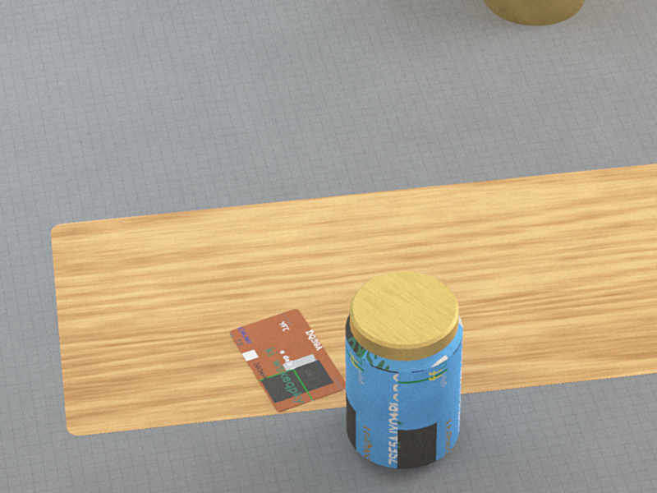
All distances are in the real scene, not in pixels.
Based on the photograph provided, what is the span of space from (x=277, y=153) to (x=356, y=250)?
123mm

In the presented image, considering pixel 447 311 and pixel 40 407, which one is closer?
pixel 447 311

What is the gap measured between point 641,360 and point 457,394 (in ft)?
0.53

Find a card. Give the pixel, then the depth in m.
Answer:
[288, 360], 1.755 m

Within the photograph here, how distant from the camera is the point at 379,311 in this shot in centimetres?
162.1

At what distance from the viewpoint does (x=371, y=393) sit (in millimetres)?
1634

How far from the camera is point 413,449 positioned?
5.451 ft

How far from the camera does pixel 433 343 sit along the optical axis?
5.258 feet

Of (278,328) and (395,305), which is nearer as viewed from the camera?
(395,305)

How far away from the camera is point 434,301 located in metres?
1.63

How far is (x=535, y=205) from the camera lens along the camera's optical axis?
186.8 centimetres

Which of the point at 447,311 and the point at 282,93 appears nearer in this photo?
the point at 447,311

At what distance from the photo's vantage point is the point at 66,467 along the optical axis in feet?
5.53

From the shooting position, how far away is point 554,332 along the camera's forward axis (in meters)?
1.77

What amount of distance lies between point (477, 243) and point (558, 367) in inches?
5.33

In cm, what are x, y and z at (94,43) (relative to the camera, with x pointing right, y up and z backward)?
(-18.7, 16.3, -201.3)

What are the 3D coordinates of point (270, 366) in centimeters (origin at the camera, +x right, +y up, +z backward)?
(-4.0, -8.4, -175.1)

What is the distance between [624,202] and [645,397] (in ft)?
0.65
